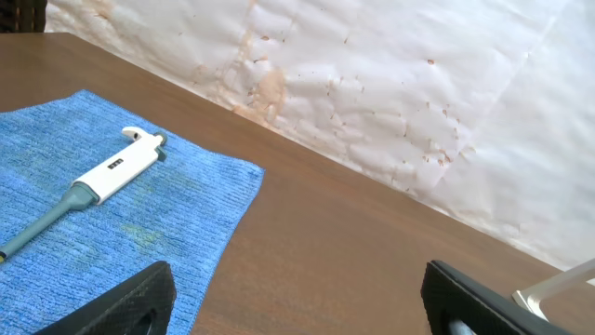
you're the gripper. is the blue cloth at [168, 220] less than 20 cm from your fingertips? Reply YES or NO. NO.
